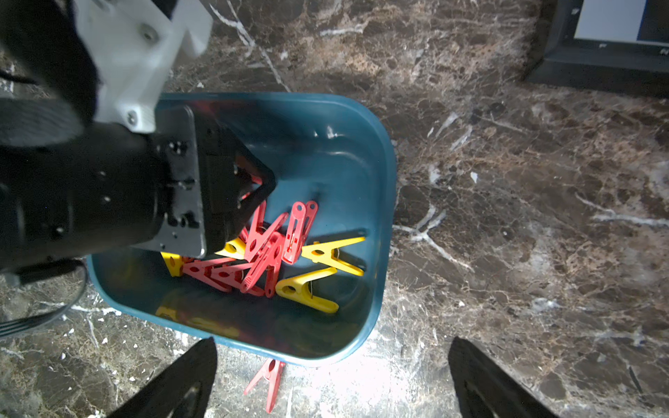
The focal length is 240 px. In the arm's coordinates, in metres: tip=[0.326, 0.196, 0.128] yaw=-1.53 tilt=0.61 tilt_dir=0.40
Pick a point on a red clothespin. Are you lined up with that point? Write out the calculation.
Red clothespin: pixel (303, 214)
Spot straight below the gripper: (361, 293)
Offset right in the image: about -0.047 m
Offset up in the image: about 0.061 m
Image right, in the arm's axes = (cos(yaw), sin(yaw)) = (cos(-1.53), sin(-1.53)) = (0.041, -0.999)
Image up, in the arm's axes = (-sin(yaw), cos(yaw)) = (0.999, 0.041)
Move = offset right * image right + offset up * image up = -0.047 * (0.041, -0.999) + 0.061 * (0.999, 0.041) = (0.059, 0.049) m
New position = tip + move = (0.326, 0.196) + (0.059, 0.049) = (0.385, 0.245) m
Distance to move = sqrt(0.059^2 + 0.049^2) = 0.077 m
Lined up (within 0.02 m)? 0.077 >= 0.02, so no
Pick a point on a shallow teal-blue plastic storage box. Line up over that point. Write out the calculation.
Shallow teal-blue plastic storage box: pixel (317, 137)
Spot straight below the gripper: (361, 293)
Offset right in the image: about -0.037 m
Offset up in the image: about 0.125 m
Image right, in the arm's axes = (cos(yaw), sin(yaw)) = (cos(-1.53), sin(-1.53)) = (0.041, -0.999)
Image up, in the arm's axes = (-sin(yaw), cos(yaw)) = (0.999, 0.041)
Move = offset right * image right + offset up * image up = -0.037 * (0.041, -0.999) + 0.125 * (0.999, 0.041) = (0.123, 0.042) m
New position = tip + move = (0.326, 0.196) + (0.123, 0.042) = (0.449, 0.238) m
Distance to move = sqrt(0.123^2 + 0.042^2) = 0.130 m
Lined up before moving (within 0.02 m)? 0.130 >= 0.02, so no
